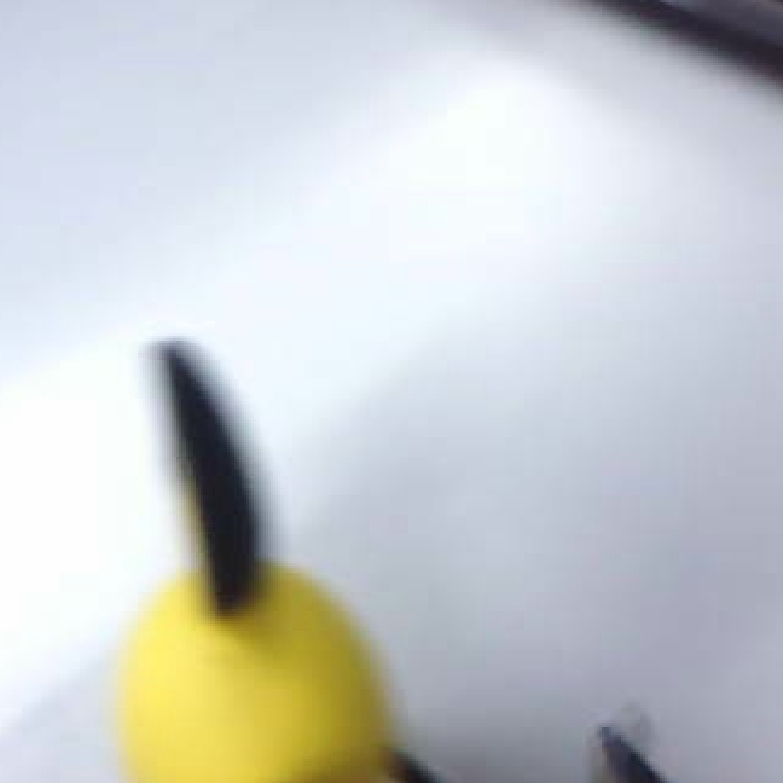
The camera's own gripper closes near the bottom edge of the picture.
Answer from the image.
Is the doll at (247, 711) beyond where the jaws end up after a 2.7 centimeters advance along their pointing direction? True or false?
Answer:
false
